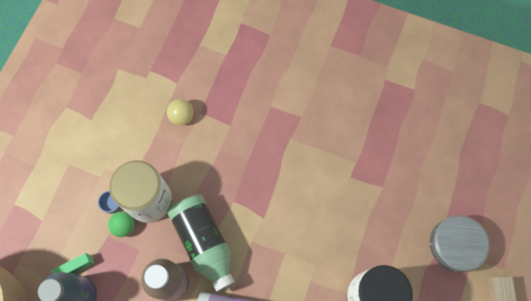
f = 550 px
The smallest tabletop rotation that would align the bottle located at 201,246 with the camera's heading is 28°.
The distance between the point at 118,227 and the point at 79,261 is 7.7 centimeters.
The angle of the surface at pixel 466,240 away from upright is 90°.
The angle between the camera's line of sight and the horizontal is 73°.
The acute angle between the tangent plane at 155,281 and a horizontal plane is 0°.
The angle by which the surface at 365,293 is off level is 1°.
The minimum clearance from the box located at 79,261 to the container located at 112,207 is 6.8 centimeters.
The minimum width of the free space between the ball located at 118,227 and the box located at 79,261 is 4.7 centimeters.
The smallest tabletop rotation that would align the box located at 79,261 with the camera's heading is 61°.
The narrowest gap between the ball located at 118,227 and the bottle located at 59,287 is 7.5 centimeters.
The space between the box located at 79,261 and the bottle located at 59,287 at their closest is 0.5 centimeters.
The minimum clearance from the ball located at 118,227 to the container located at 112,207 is 0.6 centimeters.
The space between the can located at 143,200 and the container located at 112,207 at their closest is 0.6 centimeters.
